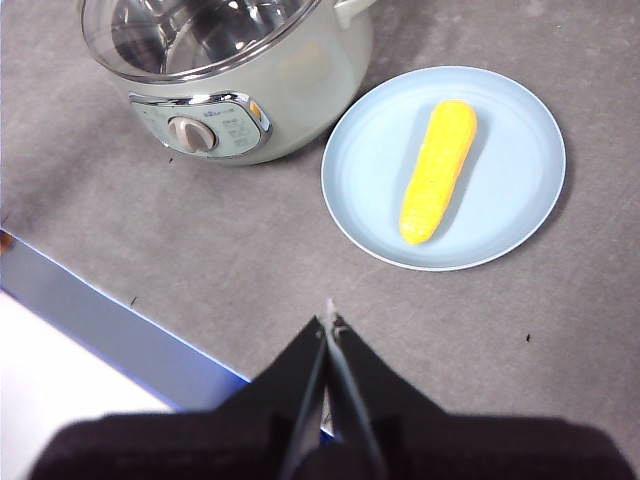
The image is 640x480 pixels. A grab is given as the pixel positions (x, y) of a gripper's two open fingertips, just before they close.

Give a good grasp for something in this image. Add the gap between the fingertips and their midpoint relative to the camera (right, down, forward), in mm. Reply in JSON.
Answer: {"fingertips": [[406, 175], [471, 187]], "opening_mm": 57, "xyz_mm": [95, -50, 391]}

